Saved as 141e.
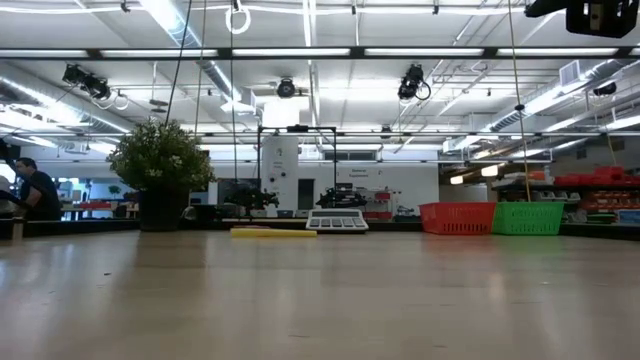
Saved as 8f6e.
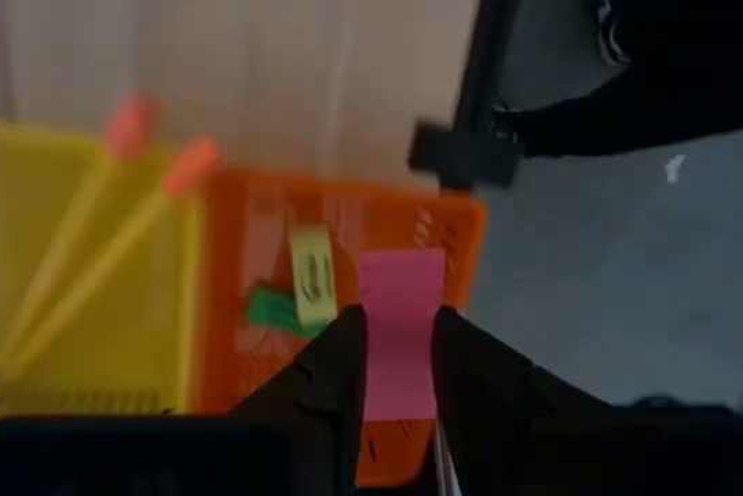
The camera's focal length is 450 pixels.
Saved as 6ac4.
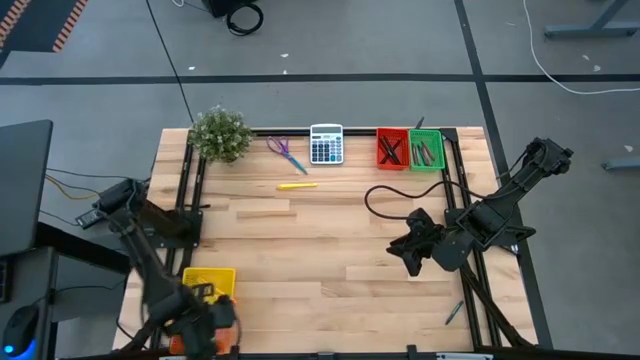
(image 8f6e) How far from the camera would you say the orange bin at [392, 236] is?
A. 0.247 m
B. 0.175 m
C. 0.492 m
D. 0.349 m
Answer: A
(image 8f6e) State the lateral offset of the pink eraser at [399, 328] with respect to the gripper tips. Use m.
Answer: left: 0.001 m
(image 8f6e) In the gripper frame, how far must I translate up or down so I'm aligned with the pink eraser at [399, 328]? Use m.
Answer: up: 0.002 m
